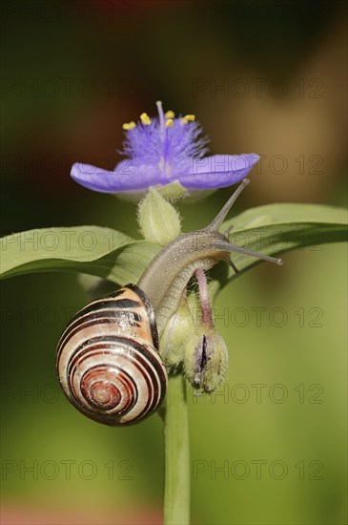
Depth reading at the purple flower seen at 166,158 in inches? 7.9 in.
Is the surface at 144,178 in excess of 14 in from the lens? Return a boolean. False
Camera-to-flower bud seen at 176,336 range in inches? 7.1 in.
